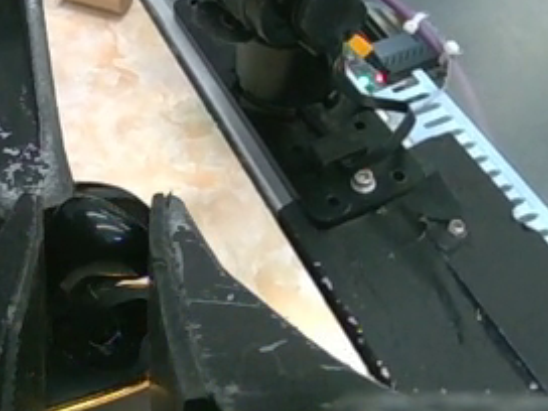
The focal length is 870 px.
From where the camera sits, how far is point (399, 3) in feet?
1.952

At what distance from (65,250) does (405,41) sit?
1.500 feet

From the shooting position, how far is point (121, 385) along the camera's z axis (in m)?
0.149

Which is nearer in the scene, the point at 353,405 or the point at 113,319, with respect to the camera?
the point at 353,405

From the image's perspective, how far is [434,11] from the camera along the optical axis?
59.5cm

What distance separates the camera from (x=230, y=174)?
511 millimetres

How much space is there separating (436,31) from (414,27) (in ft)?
0.055

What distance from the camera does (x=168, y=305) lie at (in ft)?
0.335

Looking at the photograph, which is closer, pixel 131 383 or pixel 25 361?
pixel 25 361

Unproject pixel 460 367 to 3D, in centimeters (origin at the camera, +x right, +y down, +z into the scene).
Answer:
(8.5, 7.5, 44.8)

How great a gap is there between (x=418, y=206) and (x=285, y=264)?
0.079m

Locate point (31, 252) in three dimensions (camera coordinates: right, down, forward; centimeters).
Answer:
(-3.2, 0.6, 11.4)

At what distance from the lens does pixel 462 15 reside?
59.3 centimetres

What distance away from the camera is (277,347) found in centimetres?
8.9

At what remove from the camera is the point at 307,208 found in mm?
487

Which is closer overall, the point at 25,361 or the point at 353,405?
the point at 353,405

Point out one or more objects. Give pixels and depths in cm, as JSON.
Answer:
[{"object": "glossy black charging case", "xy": [105, 305], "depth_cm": 14.4}]

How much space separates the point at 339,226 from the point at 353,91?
8.5cm
